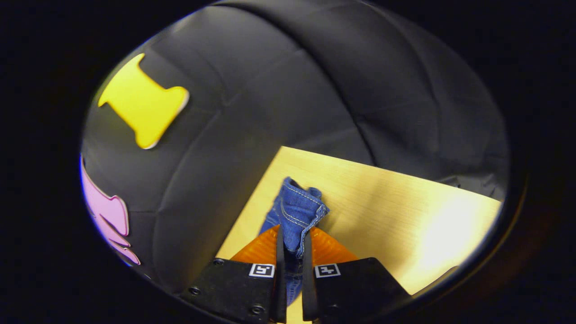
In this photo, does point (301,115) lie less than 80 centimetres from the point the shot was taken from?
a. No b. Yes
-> b
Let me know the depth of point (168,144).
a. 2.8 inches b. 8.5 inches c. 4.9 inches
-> b
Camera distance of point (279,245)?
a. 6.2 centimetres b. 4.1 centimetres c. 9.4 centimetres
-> c
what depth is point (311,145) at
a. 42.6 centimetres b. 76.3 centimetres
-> a
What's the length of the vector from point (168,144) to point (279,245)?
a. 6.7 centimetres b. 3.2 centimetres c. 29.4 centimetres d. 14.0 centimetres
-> c
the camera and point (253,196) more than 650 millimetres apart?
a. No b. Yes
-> a
